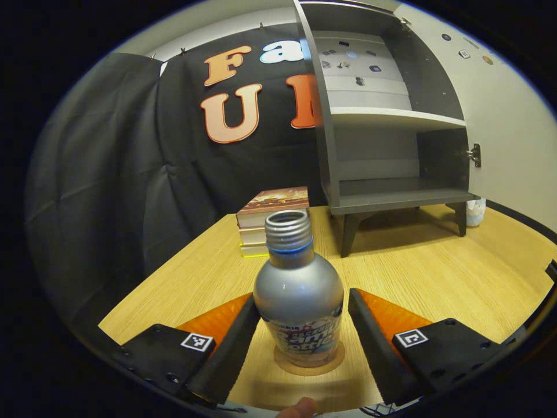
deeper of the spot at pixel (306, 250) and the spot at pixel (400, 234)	The spot at pixel (400, 234).
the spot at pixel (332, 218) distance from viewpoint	627 mm.
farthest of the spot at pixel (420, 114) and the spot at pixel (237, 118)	The spot at pixel (237, 118).
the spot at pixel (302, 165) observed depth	793 mm.
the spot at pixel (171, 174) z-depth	871 mm.
